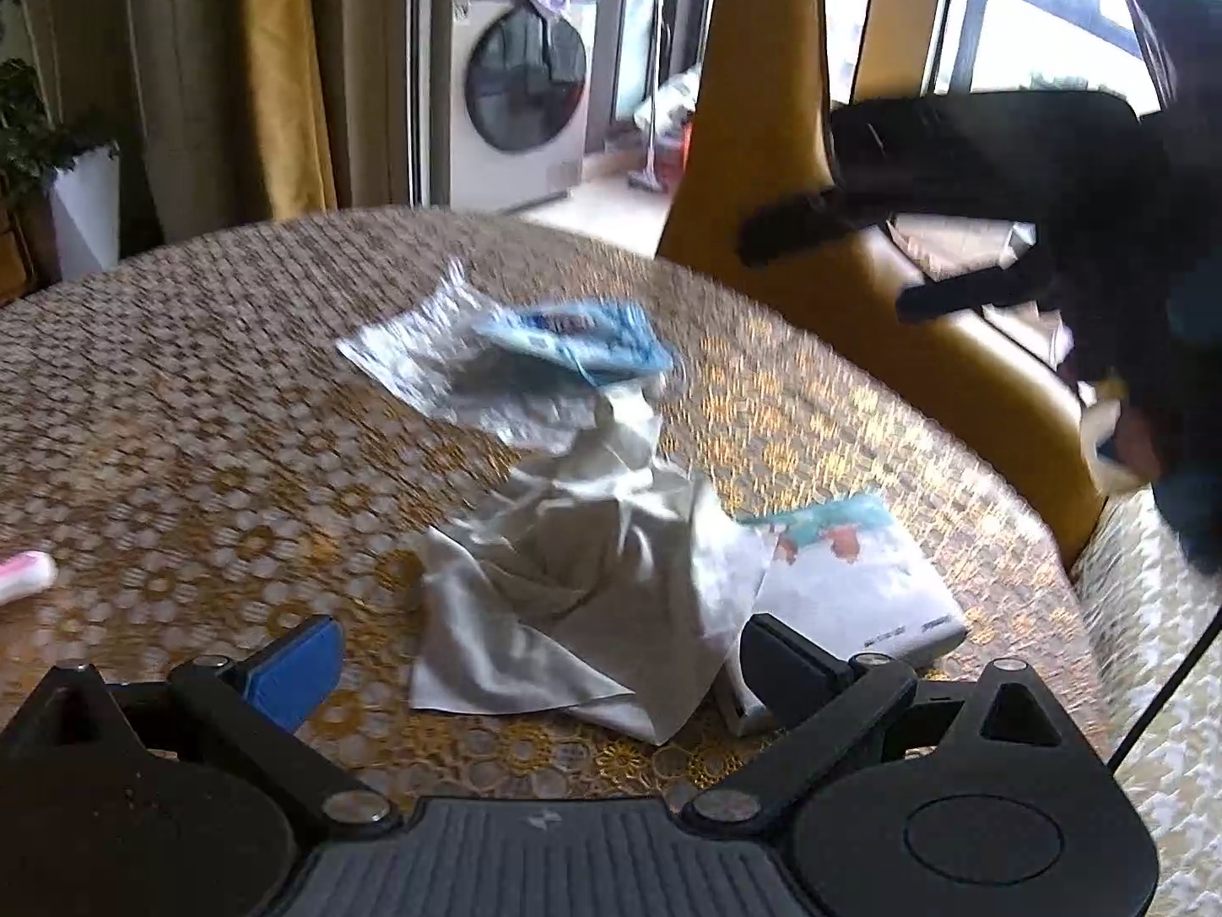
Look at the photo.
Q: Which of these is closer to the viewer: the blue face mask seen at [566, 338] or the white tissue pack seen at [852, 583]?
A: The white tissue pack
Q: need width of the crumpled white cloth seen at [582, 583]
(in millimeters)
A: 129 millimeters
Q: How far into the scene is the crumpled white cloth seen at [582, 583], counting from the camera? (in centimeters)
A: 23.1 centimeters
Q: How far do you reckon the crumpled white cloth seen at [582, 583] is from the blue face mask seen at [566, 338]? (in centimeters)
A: 18.0 centimeters
